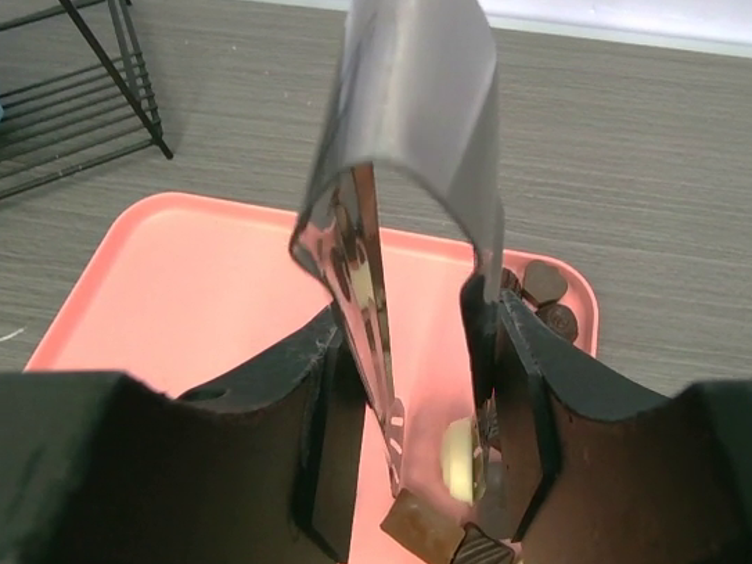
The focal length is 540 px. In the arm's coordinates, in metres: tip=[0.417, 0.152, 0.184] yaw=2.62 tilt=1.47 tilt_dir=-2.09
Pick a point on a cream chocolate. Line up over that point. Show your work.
Cream chocolate: pixel (456, 459)
Where the gripper would land: (442, 441)
Error right in the image ≈ 0.007 m
Error up in the image ≈ -0.010 m
Image right, in the arm's axes = (cos(yaw), sin(yaw)) = (cos(2.62), sin(2.62)) = (-0.867, 0.498)
Image up, in the arm's axes = (-sin(yaw), cos(yaw)) = (-0.498, -0.867)
Move = error right × image right + error up × image up = 0.007 × (-0.867, 0.498) + (-0.010) × (-0.498, -0.867) = (-0.001, 0.012) m
New position = tip + move = (0.417, 0.152) + (-0.001, 0.012) = (0.416, 0.164) m
Length of the move = √((-0.001)² + 0.012²) = 0.012 m
Lined up already (within 0.02 m)? 0.012 < 0.02, so yes
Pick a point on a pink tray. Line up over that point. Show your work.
Pink tray: pixel (205, 295)
Where the gripper would land: (442, 441)
Error right in the image ≈ -0.145 m
Error up in the image ≈ 0.085 m
Image right, in the arm's axes = (cos(yaw), sin(yaw)) = (cos(2.62), sin(2.62)) = (-0.867, 0.498)
Image up, in the arm's axes = (-sin(yaw), cos(yaw)) = (-0.498, -0.867)
Move = error right × image right + error up × image up = -0.145 × (-0.867, 0.498) + 0.085 × (-0.498, -0.867) = (0.083, -0.146) m
New position = tip + move = (0.417, 0.152) + (0.083, -0.146) = (0.500, 0.006) m
Length of the move = √(0.083² + (-0.146)²) = 0.168 m
Lined up already (within 0.02 m)? 0.168 ≥ 0.02, so no
